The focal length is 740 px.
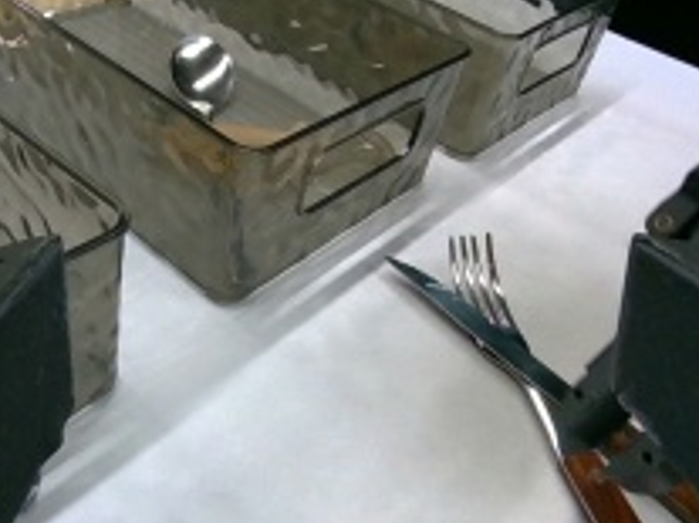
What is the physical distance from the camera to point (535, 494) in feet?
0.853

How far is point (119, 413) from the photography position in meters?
0.246

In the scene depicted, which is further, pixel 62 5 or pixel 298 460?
pixel 62 5

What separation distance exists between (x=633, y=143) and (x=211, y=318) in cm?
31.0

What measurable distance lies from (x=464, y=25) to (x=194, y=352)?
21.6 cm

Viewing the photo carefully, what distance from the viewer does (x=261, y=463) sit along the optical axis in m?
0.245

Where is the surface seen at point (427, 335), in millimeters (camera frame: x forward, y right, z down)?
(306, 31, 30)

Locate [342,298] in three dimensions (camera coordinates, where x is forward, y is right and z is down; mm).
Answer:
(311, -3, 15)

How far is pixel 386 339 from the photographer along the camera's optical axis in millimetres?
299

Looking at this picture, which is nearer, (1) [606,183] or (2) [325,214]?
(2) [325,214]

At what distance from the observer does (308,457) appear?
0.822ft

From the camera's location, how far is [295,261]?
0.317m

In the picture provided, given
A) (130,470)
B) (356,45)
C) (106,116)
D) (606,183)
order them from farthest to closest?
1. (606,183)
2. (356,45)
3. (106,116)
4. (130,470)

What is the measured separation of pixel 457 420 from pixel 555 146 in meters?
0.226

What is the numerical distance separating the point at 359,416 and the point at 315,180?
0.107 metres

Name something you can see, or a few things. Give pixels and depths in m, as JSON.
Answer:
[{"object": "knife", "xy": [467, 322], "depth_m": 0.307}, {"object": "fork", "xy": [609, 517], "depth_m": 0.249}]

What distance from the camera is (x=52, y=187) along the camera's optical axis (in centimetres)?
22.8

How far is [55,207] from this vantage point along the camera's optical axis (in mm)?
232
